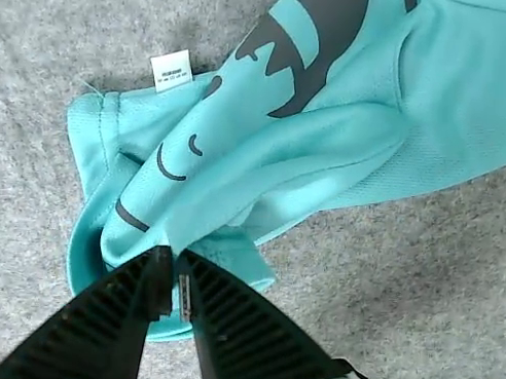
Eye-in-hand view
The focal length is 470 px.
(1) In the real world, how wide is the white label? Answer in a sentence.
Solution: My estimate is 1.5 centimeters.
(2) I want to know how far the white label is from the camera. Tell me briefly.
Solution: Approximately 18.1 centimeters.
